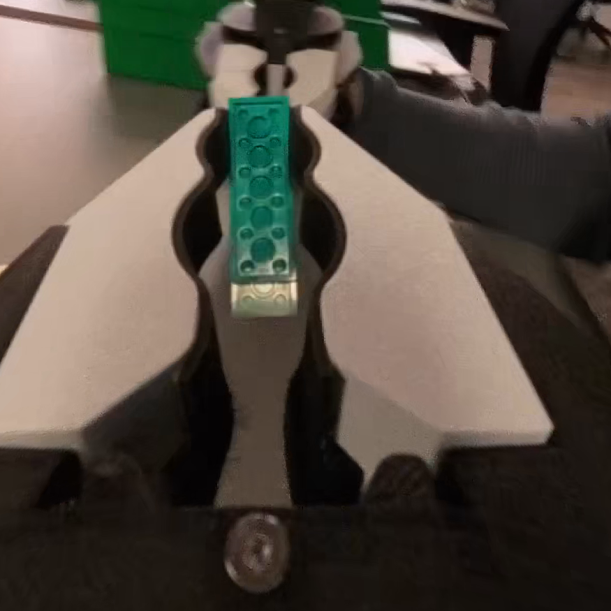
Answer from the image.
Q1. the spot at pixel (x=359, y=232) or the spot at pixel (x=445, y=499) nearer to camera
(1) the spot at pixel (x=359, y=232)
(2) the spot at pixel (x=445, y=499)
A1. 2

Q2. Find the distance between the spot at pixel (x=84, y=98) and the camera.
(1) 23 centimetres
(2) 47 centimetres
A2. 2

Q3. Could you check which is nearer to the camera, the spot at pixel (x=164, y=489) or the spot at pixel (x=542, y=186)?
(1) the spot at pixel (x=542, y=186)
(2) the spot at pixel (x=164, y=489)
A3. 2

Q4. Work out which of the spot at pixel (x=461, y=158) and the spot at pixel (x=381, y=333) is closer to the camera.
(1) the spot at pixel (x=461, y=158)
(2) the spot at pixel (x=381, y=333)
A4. 2

